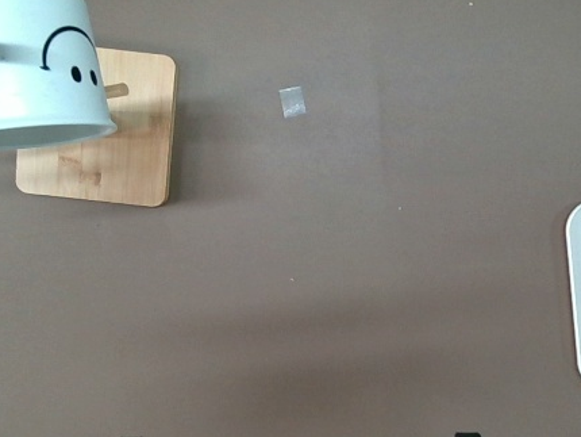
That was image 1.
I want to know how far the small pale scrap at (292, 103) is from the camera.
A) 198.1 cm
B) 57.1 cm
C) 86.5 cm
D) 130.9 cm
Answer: B
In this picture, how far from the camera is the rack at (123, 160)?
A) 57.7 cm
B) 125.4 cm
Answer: A
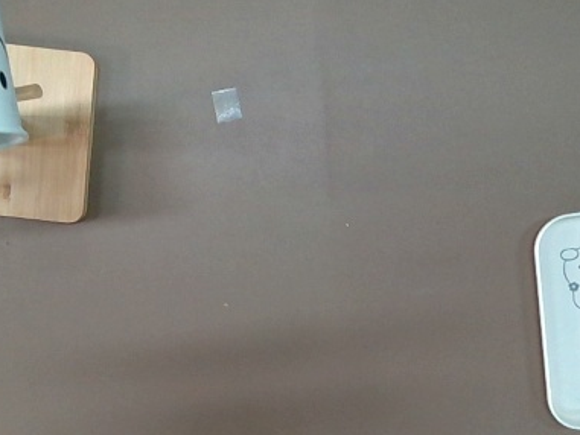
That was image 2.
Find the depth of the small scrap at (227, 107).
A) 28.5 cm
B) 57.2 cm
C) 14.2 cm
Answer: B
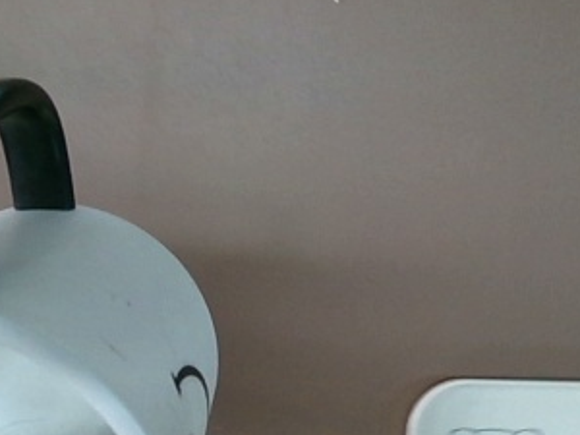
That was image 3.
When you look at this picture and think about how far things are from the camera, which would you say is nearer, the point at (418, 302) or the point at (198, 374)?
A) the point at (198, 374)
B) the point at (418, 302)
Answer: A
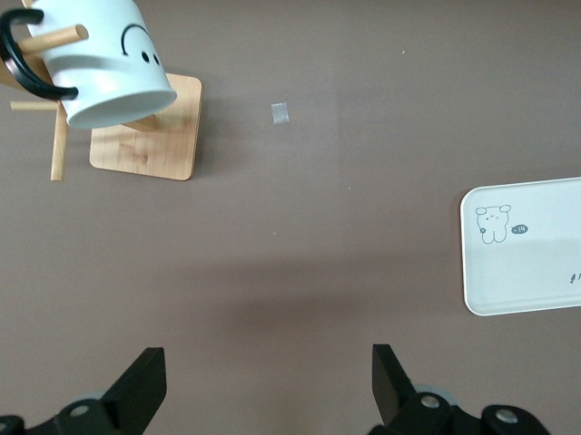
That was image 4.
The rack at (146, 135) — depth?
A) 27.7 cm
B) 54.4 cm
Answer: B
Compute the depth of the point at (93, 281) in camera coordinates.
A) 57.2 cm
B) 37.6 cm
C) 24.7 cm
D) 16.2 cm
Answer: A
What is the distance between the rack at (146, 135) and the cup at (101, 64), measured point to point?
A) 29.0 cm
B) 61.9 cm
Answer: A
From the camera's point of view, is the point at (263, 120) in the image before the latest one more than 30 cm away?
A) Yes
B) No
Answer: A
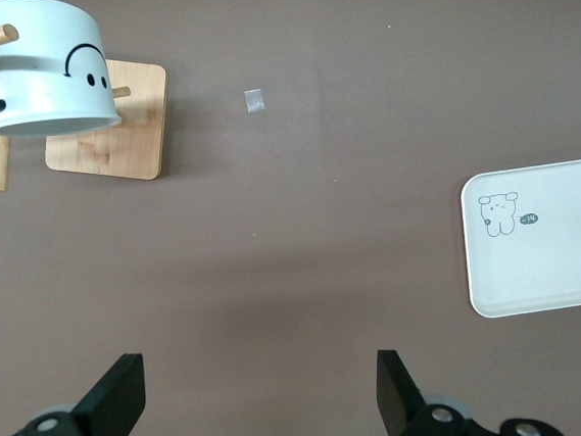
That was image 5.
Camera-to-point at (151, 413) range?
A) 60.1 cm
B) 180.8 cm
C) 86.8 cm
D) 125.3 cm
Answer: A
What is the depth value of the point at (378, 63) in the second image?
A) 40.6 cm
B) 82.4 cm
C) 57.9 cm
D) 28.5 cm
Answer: C
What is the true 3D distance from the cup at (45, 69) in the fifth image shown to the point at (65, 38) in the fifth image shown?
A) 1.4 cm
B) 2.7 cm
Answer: B
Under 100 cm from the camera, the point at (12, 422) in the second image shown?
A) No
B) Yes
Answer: B
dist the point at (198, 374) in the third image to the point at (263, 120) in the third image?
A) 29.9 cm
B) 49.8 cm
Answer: A
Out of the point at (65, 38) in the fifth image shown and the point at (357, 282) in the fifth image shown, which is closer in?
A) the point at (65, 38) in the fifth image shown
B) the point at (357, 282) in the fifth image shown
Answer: A
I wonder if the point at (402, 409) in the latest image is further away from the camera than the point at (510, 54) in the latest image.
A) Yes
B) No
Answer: B
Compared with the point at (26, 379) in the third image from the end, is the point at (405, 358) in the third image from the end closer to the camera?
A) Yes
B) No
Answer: B
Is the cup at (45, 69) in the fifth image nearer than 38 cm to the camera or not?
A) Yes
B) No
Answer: A
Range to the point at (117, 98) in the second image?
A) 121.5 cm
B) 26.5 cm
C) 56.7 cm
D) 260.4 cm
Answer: C
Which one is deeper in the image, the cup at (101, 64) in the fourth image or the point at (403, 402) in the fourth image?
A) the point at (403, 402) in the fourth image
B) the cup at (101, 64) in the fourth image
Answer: B
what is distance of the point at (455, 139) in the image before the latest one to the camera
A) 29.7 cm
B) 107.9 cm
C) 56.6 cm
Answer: C
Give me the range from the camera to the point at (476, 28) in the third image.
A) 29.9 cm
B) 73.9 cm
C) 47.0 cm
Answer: C
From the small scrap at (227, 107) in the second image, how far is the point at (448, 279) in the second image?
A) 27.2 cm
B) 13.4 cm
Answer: A
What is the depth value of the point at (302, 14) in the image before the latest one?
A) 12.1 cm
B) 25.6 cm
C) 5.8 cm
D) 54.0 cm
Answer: D
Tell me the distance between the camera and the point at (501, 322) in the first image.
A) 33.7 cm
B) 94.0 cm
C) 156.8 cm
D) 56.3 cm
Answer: D
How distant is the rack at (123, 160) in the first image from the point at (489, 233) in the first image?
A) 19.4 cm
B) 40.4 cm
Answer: B
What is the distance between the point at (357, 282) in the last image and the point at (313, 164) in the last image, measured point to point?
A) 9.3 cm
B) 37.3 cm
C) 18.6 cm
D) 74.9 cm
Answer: C
